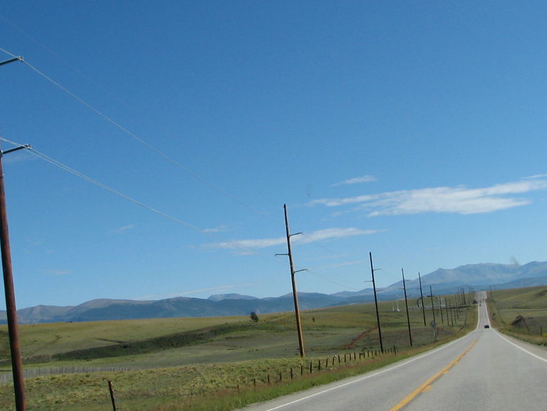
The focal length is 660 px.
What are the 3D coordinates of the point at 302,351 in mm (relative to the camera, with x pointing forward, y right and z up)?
(49969, 2130, -11040)

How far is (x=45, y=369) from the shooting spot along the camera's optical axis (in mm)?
74529

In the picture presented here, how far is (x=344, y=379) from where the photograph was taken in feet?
104

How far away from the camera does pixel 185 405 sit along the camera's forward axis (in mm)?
22402

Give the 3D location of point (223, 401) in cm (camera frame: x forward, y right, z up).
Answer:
(2183, -166, -653)

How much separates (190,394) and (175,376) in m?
18.3

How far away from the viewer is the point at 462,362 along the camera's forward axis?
3551 cm

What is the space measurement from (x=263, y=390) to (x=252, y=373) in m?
23.8

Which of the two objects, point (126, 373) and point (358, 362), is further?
point (126, 373)

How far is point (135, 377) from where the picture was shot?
189ft

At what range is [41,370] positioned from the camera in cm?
7420

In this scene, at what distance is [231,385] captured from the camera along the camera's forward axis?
1584 inches

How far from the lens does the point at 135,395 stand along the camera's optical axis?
42.4m

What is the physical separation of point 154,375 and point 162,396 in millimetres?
18416

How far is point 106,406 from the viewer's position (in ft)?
122

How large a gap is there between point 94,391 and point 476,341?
147 feet

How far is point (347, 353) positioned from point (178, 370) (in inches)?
747

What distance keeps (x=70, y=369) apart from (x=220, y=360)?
17.1 m

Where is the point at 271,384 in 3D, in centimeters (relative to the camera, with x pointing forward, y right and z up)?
(2983, -10, -811)
